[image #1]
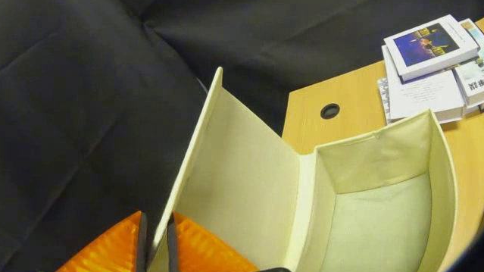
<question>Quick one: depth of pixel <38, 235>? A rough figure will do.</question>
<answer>39 cm</answer>
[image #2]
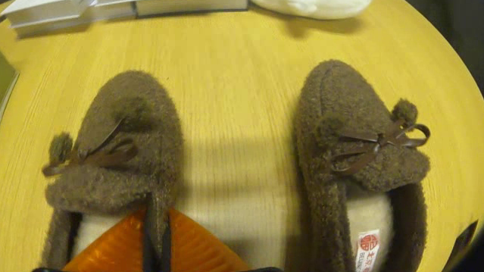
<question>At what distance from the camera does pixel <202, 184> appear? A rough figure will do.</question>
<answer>19 cm</answer>
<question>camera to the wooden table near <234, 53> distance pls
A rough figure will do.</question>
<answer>26 cm</answer>
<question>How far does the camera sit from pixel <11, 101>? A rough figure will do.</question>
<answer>21 cm</answer>
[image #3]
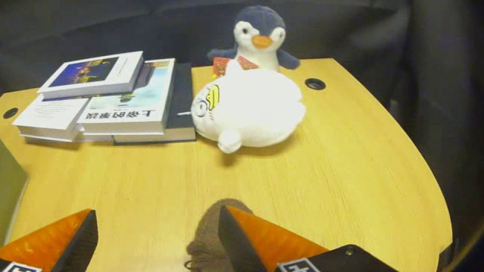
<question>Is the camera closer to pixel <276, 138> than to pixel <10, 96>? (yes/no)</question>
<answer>yes</answer>
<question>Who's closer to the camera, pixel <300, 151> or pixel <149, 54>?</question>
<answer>pixel <300, 151></answer>
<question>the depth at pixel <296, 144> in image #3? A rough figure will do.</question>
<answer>44 cm</answer>
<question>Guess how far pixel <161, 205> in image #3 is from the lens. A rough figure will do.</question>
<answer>34 cm</answer>
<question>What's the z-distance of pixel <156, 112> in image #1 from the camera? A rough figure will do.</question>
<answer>74 cm</answer>
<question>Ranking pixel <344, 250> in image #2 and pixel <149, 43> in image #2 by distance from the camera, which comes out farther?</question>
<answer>pixel <149, 43> in image #2</answer>
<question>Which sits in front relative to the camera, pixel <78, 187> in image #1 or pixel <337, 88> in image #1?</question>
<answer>pixel <78, 187> in image #1</answer>
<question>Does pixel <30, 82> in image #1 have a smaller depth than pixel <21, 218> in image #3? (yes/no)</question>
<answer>no</answer>
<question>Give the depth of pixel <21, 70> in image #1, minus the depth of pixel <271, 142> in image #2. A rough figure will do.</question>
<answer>20 cm</answer>
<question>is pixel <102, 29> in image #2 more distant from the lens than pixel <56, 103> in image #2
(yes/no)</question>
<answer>yes</answer>
